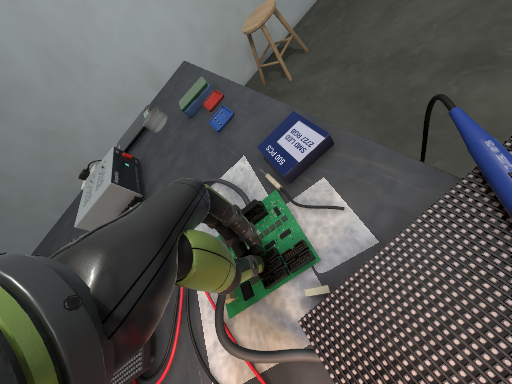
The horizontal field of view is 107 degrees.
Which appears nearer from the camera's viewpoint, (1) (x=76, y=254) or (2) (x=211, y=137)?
(1) (x=76, y=254)

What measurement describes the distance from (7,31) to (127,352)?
6.991 ft

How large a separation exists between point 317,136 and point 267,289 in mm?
176

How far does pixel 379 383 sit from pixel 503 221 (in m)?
0.120

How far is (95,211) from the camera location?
1.407 ft

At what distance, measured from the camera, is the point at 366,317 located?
0.131m

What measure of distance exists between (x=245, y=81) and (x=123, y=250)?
2.283 meters

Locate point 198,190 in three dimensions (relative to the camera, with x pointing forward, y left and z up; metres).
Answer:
(0.126, 0.038, 0.001)

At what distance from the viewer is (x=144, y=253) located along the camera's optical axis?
2.82 inches

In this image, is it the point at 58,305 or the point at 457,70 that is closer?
the point at 58,305

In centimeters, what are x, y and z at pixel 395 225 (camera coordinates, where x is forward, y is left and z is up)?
(16.0, -11.7, -2.8)

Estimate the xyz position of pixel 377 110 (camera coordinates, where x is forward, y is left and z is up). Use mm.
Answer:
(1041, -661, 444)

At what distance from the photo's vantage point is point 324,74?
1.398 metres

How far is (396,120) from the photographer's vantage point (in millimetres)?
960

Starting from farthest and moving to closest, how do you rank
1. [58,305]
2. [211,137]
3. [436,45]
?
[436,45] > [211,137] > [58,305]

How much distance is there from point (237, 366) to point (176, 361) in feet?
0.304

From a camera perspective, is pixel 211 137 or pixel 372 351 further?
pixel 211 137

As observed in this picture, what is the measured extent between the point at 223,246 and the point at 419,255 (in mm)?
128

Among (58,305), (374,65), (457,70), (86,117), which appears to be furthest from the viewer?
(86,117)

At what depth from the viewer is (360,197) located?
18.5 centimetres

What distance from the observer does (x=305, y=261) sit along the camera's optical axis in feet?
0.585

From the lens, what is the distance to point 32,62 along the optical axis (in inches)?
50.74

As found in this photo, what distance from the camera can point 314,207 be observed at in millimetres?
203
